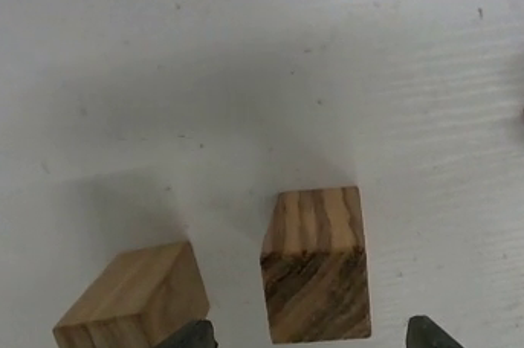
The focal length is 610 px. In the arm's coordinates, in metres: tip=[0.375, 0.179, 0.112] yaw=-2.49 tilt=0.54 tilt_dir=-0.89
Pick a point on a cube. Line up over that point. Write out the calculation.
Cube: at (316, 264)
Spot straight below the gripper: (315, 291)
Error right in the image ≈ 0.001 m
Error up in the image ≈ 0.008 m
Image right, in the arm's axes = (cos(yaw), sin(yaw)) = (cos(-2.49), sin(-2.49)) = (-0.795, -0.606)
Image up, in the arm's axes = (-sin(yaw), cos(yaw)) = (0.606, -0.795)
Move = error right × image right + error up × image up = 0.001 × (-0.795, -0.606) + 0.008 × (0.606, -0.795) = (0.004, -0.007) m
Goal = tip + move = (0.375, 0.179) + (0.004, -0.007) = (0.379, 0.172) m
Length of the move = √(0.004² + (-0.007)²) = 0.008 m
Lined up before moving (within 0.02 m)? 0.008 < 0.02, so yes
